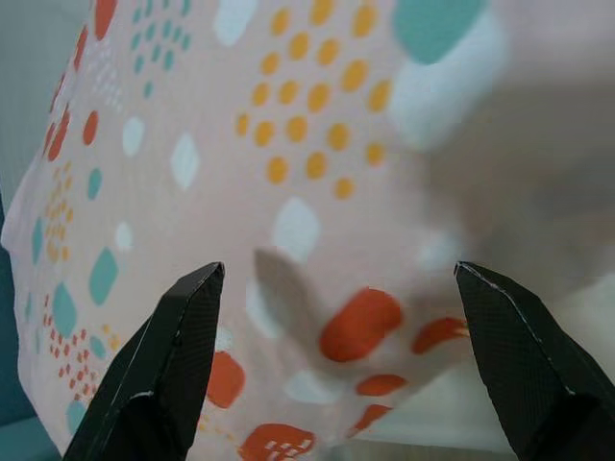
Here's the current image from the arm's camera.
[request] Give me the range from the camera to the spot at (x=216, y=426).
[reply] Around 6.6 in
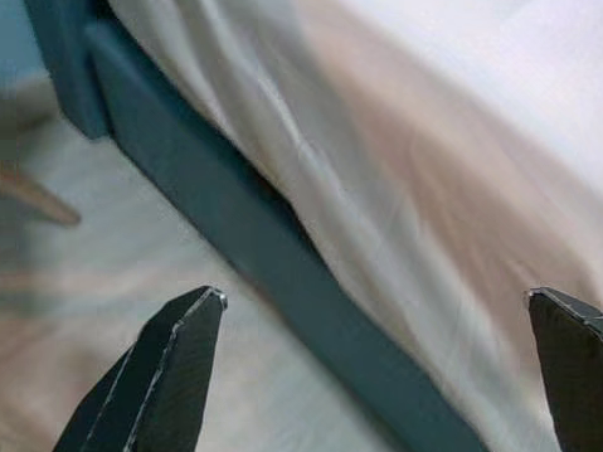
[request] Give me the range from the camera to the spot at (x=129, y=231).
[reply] Around 30.6 in
